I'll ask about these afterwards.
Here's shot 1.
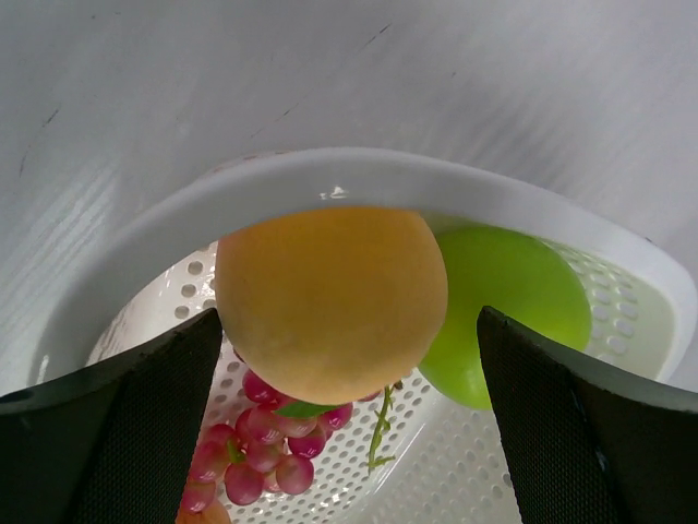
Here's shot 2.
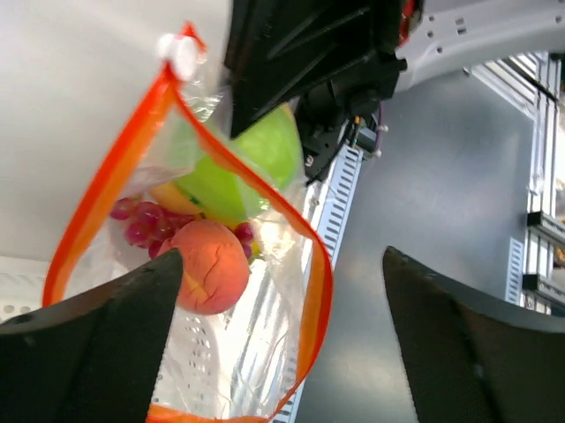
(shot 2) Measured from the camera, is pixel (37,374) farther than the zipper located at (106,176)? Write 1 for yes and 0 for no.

0

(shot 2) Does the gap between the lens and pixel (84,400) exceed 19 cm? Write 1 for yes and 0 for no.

0

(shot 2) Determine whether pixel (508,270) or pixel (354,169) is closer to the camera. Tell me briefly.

Pixel (354,169) is closer.

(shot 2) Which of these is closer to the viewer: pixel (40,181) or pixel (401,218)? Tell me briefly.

Pixel (40,181), it seems.

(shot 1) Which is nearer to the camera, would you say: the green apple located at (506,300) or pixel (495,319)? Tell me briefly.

Going with pixel (495,319).

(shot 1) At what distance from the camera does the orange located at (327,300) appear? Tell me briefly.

It's about 12 cm away.

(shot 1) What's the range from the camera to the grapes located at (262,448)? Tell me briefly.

It's about 21 cm away.

